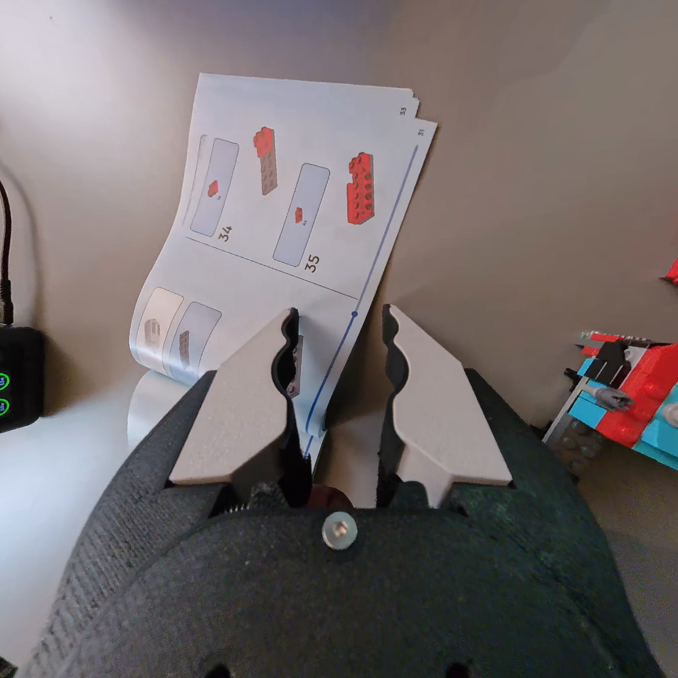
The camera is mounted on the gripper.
<question>which one closer to camera, the spot at pixel column 487, row 458 or the spot at pixel column 33, row 146?</question>
<answer>spot at pixel column 487, row 458</answer>
<question>how far away is the spot at pixel column 487, row 458 from the spot at pixel column 401, row 488
Use mm. Leave out the unit.</question>
<answer>22</answer>
<question>Distance of the spot at pixel column 309, row 245 from the lens, in mm? Leave out the unit.</question>
<answer>158</answer>
<question>So which is further, the spot at pixel column 422, row 378 or the spot at pixel column 401, row 488?</question>
<answer>spot at pixel column 422, row 378</answer>
<question>Work out how far the spot at pixel column 126, row 155 is from the camera's viewpoint. Use mm. Leave out the unit.</question>
<answer>185</answer>
<question>Give me the range from the camera to the spot at pixel column 278, row 404. Use mm. Leave out the unit.</question>
<answer>80</answer>
